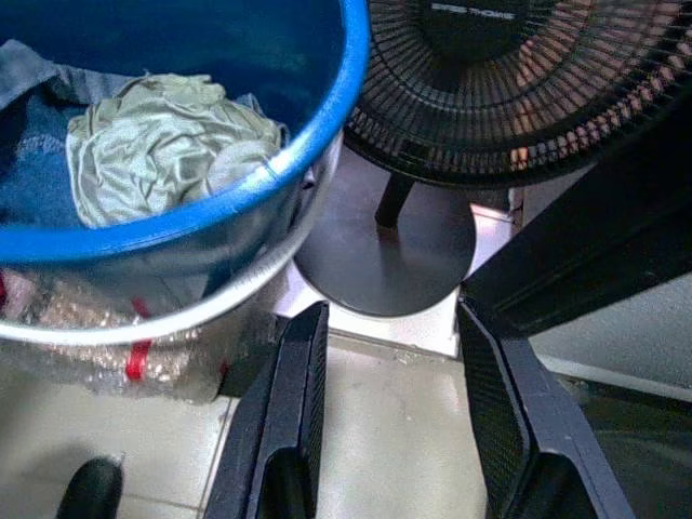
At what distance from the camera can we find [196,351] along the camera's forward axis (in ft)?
1.545

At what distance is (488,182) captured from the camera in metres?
0.408

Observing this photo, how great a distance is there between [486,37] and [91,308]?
419 millimetres

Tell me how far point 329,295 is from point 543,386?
61.9 cm

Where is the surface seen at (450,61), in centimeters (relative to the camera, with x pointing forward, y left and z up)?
(37.5, -9.0, 16.7)

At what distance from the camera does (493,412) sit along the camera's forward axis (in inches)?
3.27

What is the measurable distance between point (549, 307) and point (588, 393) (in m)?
0.279

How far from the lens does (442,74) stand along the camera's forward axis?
388 mm

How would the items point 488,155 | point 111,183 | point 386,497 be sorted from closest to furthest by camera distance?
point 111,183 < point 488,155 < point 386,497

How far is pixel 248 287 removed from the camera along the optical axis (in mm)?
293

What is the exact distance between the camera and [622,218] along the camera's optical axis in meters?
0.383

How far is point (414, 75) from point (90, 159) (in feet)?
0.912

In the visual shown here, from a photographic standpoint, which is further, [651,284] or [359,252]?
[359,252]

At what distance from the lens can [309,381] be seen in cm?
8.0

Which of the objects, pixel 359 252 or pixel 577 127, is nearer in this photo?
pixel 577 127

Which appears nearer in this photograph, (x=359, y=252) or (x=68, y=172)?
(x=68, y=172)

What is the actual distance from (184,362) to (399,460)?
41.2 centimetres

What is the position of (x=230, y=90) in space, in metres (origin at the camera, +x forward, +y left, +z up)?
(0.420, 0.109, 0.158)

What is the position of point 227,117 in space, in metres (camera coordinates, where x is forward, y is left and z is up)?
(0.358, 0.096, 0.113)

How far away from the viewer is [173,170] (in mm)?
316

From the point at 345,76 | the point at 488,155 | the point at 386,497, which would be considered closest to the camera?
the point at 345,76

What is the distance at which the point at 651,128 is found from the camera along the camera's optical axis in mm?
328

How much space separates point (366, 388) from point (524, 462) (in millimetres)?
690
